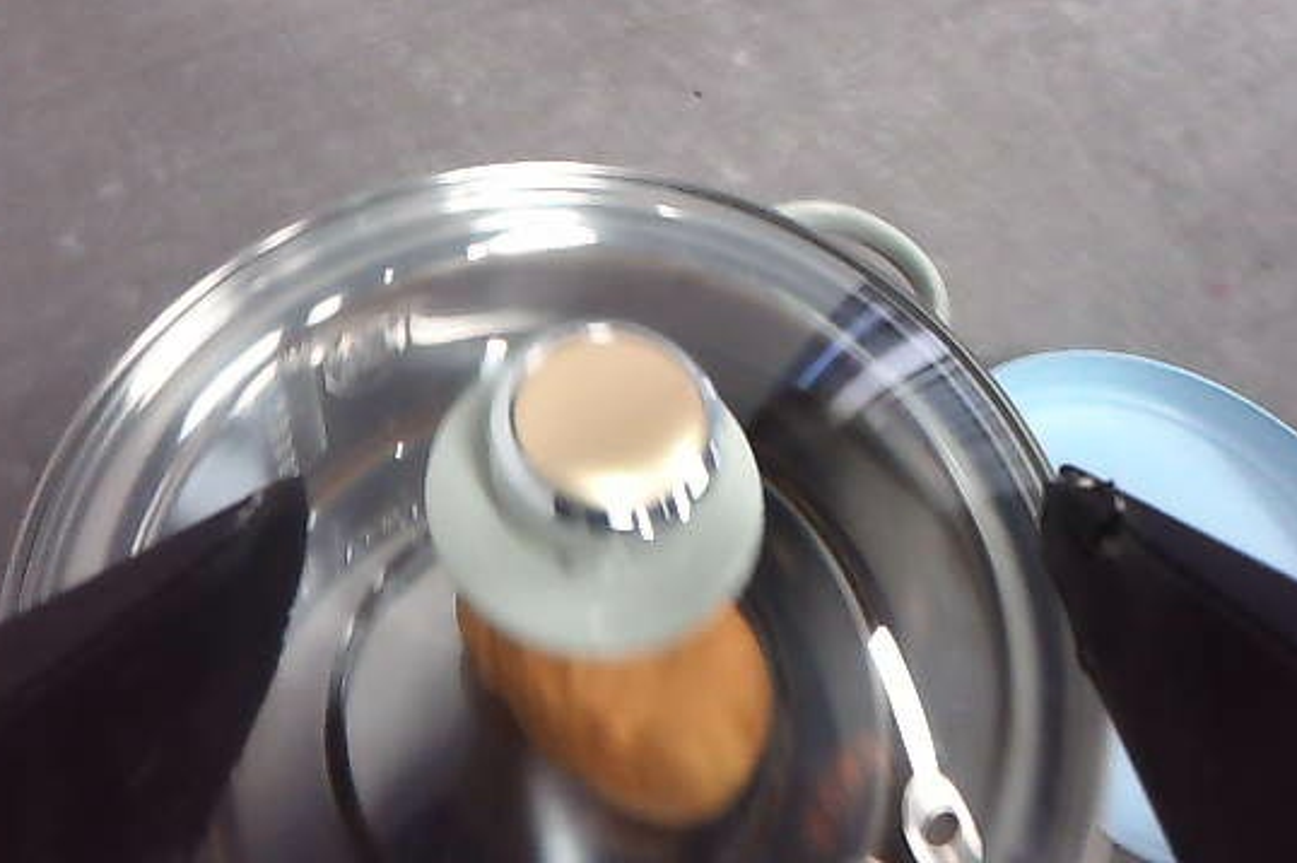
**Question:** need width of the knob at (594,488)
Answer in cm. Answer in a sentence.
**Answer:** The real width of the knob at (594,488) is roughly 6.6 cm.

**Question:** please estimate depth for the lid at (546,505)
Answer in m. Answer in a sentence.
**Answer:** Looking through the camera, the lid at (546,505) is about 0.210 m away.

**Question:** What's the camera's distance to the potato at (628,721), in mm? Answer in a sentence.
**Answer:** The distance between the lens and the potato at (628,721) is 272 mm.

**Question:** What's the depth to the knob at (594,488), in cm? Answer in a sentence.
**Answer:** The estimated depth of the knob at (594,488) from the camera is 20.8 cm.

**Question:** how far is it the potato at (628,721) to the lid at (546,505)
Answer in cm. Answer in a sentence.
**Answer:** The segment joining the potato at (628,721) and the lid at (546,505) has a length of 9.2 cm.

